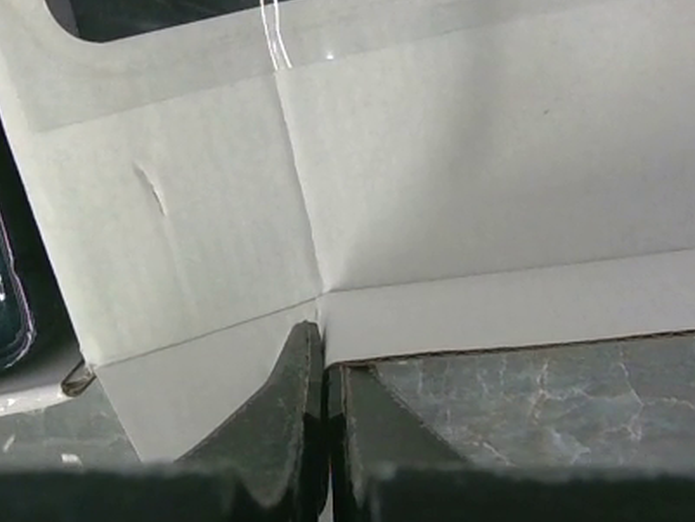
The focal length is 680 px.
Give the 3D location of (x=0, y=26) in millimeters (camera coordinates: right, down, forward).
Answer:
(-98, -66, 187)

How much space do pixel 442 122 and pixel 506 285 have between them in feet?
0.17

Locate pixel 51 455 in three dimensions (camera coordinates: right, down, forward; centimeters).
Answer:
(-10.6, 6.9, 24.0)

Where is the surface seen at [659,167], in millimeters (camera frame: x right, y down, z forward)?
(89, -27, 193)

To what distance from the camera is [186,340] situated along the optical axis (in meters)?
0.22

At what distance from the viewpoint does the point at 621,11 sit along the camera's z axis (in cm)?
18.3

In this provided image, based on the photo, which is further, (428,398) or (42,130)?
(428,398)

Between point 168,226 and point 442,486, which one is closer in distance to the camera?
point 442,486

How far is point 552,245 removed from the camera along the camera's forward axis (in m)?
0.20

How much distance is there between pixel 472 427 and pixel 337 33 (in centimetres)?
13.1

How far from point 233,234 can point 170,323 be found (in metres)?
0.04

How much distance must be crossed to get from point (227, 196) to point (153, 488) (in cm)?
17.4

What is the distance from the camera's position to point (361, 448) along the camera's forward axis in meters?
0.08

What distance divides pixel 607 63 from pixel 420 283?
3.21 inches

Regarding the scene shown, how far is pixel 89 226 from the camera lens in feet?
0.67

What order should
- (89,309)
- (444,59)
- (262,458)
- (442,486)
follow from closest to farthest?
1. (442,486)
2. (262,458)
3. (444,59)
4. (89,309)

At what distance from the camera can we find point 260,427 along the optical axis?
9.1 centimetres

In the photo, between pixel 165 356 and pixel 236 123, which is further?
pixel 165 356

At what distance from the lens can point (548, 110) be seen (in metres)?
0.19

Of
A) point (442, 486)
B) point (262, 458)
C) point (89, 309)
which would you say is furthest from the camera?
point (89, 309)

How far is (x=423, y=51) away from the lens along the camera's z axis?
18.9cm

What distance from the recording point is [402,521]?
3.4 cm

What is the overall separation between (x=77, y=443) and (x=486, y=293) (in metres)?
0.15
